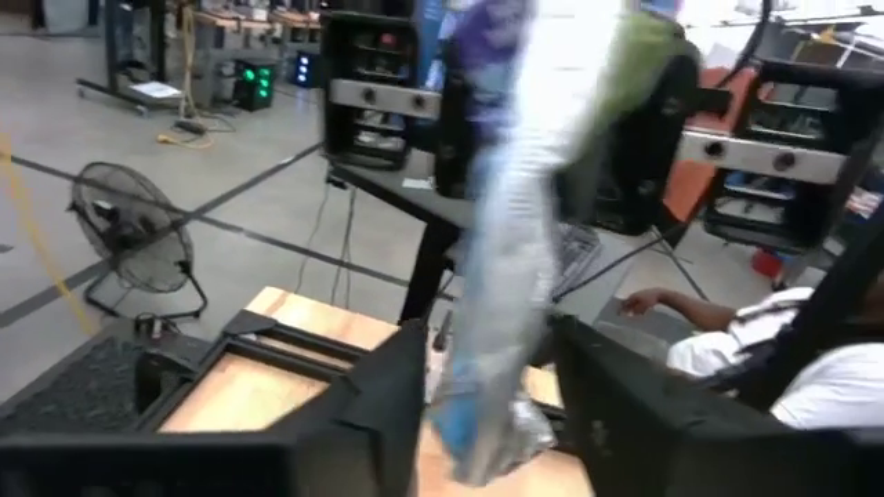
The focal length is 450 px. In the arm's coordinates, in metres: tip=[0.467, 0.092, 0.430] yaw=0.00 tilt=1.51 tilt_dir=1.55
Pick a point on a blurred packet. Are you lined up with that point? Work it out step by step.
Blurred packet: pixel (511, 262)
Going straight down, the gripper lands at: (486, 331)
Error right in the image ≈ -0.004 m
Error up in the image ≈ -0.016 m, ignoring height (the point only appears above the landing spot because of the viewpoint)
Image right, in the arm's axes = (cos(yaw), sin(yaw)) = (cos(0.00), sin(0.00)) = (1.000, 0.000)
Image up, in the arm's axes = (-sin(yaw), cos(yaw)) = (0.000, 1.000)
Move = error right × image right + error up × image up = -0.004 × (1.000, 0.000) + (-0.016) × (0.000, 1.000) = (-0.004, -0.016) m
New position = tip + move = (0.467, 0.092) + (-0.004, -0.016) = (0.463, 0.076) m
Length of the move = √((-0.004)² + (-0.016)²) = 0.016 m
Lined up (within 0.02 m)? 0.016 < 0.02, so yes
